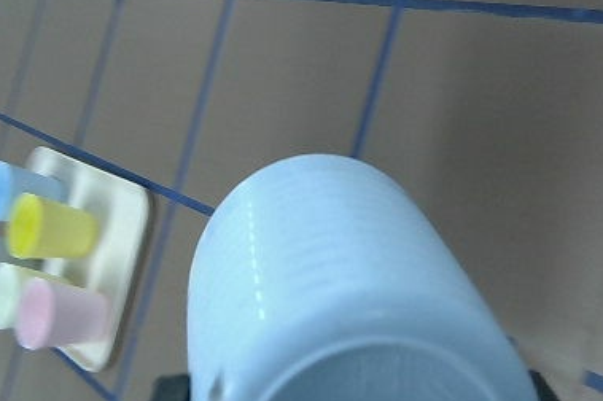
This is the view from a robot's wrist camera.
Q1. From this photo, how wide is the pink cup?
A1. 2.5 in.

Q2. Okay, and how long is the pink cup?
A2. 3.8 in.

